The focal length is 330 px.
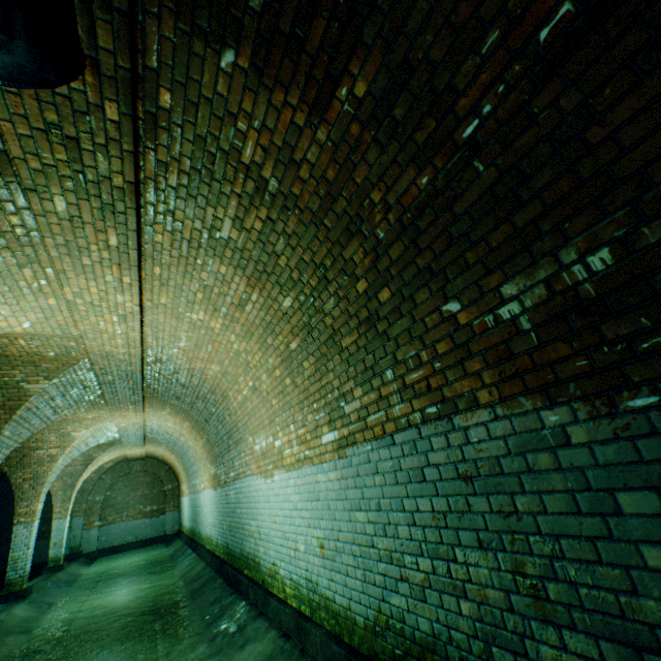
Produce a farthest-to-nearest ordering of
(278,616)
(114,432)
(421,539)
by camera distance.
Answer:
(114,432) > (278,616) > (421,539)

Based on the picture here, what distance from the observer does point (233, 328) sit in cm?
468

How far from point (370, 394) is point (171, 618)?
23.1 feet

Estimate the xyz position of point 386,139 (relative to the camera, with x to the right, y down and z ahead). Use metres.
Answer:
(0.35, -1.18, 2.04)

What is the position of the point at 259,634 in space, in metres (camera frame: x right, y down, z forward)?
(-0.93, 3.98, 4.33)

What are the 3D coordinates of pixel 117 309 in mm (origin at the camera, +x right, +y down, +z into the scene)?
(-2985, -296, 4625)

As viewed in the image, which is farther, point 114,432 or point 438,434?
point 114,432

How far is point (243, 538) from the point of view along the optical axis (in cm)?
650

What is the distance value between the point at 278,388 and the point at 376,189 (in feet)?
10.1

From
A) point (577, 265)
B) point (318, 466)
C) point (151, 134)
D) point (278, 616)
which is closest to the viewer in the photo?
point (577, 265)

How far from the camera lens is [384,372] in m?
2.64

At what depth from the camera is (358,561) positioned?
2957mm

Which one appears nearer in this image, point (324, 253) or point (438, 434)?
point (438, 434)

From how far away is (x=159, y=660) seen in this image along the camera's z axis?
479 centimetres

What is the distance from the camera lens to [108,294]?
14.1ft

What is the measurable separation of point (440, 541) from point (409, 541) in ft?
1.08

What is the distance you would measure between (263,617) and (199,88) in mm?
6213

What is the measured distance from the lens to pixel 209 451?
31.7 ft

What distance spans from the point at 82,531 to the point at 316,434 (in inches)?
802

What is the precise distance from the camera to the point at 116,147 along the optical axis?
8.44 feet

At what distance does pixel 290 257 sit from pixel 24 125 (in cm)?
210

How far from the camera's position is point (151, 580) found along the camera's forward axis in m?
10.6
